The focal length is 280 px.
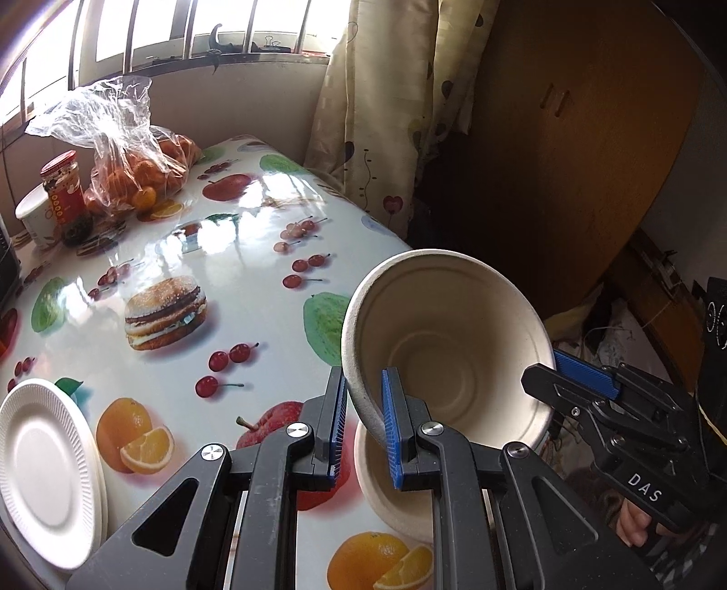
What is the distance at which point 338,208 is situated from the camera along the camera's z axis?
380 mm

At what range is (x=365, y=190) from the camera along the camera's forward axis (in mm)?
545

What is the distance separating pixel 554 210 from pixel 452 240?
41.5 cm

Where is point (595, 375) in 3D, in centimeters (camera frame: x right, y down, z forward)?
(14.3, 4.4, 12.2)

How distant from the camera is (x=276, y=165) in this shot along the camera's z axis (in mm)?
433

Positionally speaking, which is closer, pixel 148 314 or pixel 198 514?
pixel 198 514

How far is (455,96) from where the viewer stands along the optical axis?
67.0cm

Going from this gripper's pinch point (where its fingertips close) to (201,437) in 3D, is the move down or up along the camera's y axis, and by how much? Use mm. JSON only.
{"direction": "down", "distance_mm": 66}

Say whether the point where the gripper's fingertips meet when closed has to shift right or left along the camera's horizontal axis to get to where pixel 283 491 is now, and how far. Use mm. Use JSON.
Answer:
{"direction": "left", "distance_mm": 19}

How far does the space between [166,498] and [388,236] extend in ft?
1.182

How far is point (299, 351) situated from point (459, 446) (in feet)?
0.615

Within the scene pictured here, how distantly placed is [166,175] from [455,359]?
1.448 ft

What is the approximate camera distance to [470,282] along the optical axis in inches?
6.59

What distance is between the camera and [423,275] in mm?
162

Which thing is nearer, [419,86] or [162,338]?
[162,338]

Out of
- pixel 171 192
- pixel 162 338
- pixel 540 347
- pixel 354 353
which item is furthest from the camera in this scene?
pixel 171 192

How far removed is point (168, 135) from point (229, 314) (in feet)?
1.203

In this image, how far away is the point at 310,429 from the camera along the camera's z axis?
7.9 centimetres

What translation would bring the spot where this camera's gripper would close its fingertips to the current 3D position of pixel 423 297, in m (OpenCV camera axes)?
(0.038, -0.039, 0.038)

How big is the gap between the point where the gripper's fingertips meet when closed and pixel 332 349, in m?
0.119

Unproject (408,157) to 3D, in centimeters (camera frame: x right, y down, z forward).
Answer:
(9.5, -29.8, 50.4)

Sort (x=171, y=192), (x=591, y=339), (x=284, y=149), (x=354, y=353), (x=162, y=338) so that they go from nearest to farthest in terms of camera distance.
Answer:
(x=354, y=353) < (x=162, y=338) < (x=171, y=192) < (x=284, y=149) < (x=591, y=339)

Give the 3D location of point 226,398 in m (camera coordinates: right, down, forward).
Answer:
(-0.107, 0.075, 0.194)

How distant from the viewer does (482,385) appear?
16.9 cm

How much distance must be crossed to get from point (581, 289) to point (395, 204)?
0.662 m

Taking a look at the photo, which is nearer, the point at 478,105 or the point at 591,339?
the point at 478,105

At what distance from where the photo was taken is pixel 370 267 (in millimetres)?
320
